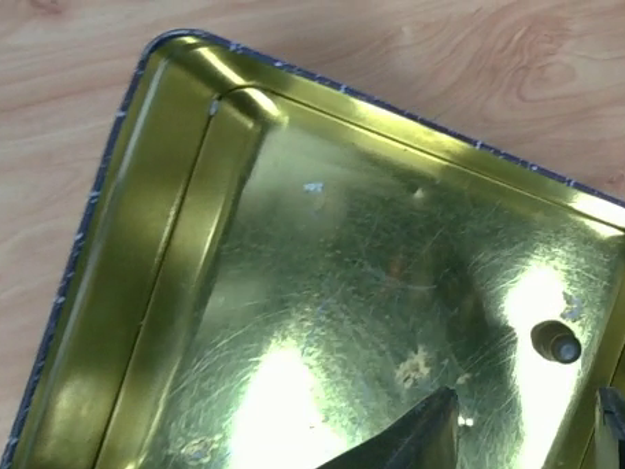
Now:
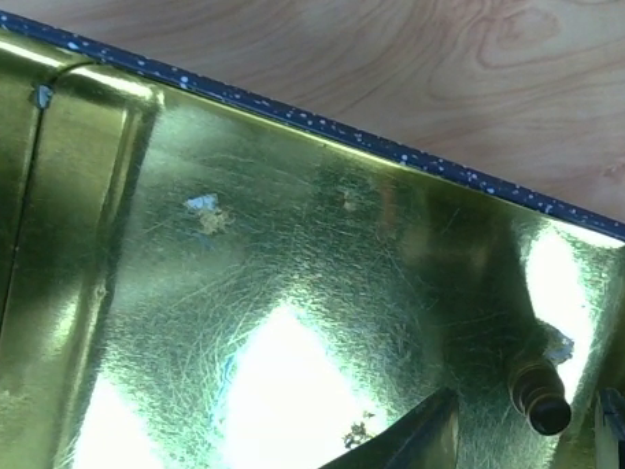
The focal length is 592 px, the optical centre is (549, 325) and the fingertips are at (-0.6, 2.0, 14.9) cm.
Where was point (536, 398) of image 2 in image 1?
[554, 337]
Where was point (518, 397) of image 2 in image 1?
[538, 344]
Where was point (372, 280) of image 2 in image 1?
[433, 250]
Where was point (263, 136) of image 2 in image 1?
[363, 140]
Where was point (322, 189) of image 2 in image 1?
[401, 181]
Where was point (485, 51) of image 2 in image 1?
[523, 89]
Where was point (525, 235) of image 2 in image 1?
[549, 222]
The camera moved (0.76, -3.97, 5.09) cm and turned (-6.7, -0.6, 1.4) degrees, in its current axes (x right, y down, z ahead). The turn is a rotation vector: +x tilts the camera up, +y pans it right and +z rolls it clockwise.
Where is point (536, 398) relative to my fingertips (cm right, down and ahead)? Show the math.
In image 1: (554, 337)
Lens distortion: small
Corrected for the turn = (554, 337) rotated by (6.7, 0.6, -1.4) degrees = (560, 267)
Disparity in y = 267 − 398 = -131 px
Pixels from centre = 267 − 325 = -58 px
Depth = (focal length × move down − pixels from centre × move ahead) ÷ disparity = (592 × (-3.97) − (-58) × 5.09) ÷ (-131) = (-2350.24 − (-295.22)) ÷ (-131) = -2055.02 ÷ (-131) = 15.7 cm
Right of the camera = (x − centre x) × depth ÷ focal length = (536 − 549) × 15.7 ÷ 592 = -0.3 cm
Down from the camera = (y − centre y) × depth ÷ focal length = (398 − 325) × 15.7 ÷ 592 = 1.9 cm
Offset = (right, down, depth) − fingertips = (-0.3, 1.9, 15.7) − (-0.6, 2.0, 14.9) = (0.3, -0.1, 0.8) cm
Between the fingers? maybe
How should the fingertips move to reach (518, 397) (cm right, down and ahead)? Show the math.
In image 1: (538, 344)
Lens distortion: small
Corrected for the turn = (538, 344) rotated by (6.7, 0.6, -1.4) degrees = (544, 275)
Disparity in y = 275 − 397 = -122 px
Pixels from centre = 275 − 325 = -50 px
Depth = (focal length × move down − pixels from centre × move ahead) ÷ disparity = (592 × (-3.97) − (-50) × 5.09) ÷ (-122) = (-2350.24 − (-254.5)) ÷ (-122) = -2095.74 ÷ (-122) = 17.2 cm
Right of the camera = (x − centre x) × depth ÷ focal length = (518 − 549) × 17.2 ÷ 592 = -0.9 cm
Down from the camera = (y − centre y) × depth ÷ focal length = (397 − 325) × 17.2 ÷ 592 = 2.1 cm
Offset = (right, down, depth) − fingertips = (-0.9, 2.1, 17.2) − (-0.6, 2.0, 14.9) = (-0.3, 0.1, 2.3) cm
Between the fingers? no
